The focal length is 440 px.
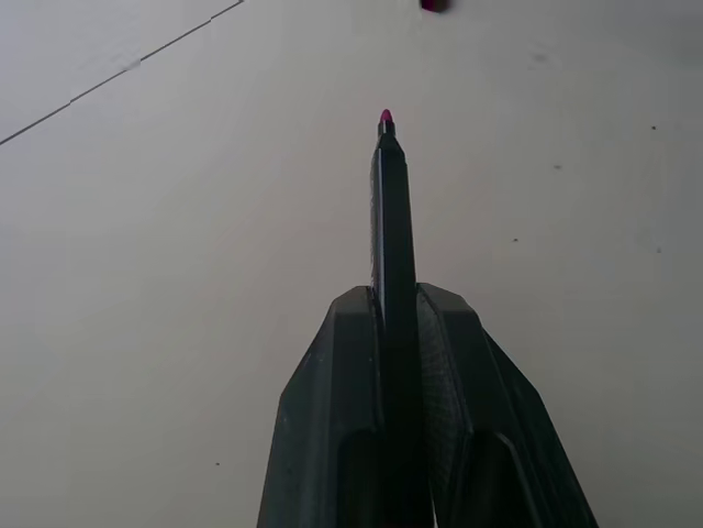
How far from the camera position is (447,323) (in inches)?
2.81

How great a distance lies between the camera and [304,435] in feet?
0.20

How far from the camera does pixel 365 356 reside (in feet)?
0.22

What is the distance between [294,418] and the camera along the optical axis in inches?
2.47

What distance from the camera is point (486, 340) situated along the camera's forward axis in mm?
69

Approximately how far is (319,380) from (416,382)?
20 millimetres

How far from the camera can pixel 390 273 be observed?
0.09 m

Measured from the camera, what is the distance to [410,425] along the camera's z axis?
0.239 ft

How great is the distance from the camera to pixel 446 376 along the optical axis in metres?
0.07

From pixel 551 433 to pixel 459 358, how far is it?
0.64 inches

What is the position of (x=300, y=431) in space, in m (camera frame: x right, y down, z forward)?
(-0.007, 0.023, 0.061)

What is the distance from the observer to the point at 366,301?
0.273 ft

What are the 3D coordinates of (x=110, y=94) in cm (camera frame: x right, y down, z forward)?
(-10.9, -7.8, 19.3)

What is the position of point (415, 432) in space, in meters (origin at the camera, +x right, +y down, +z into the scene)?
(0.011, 0.028, 0.072)
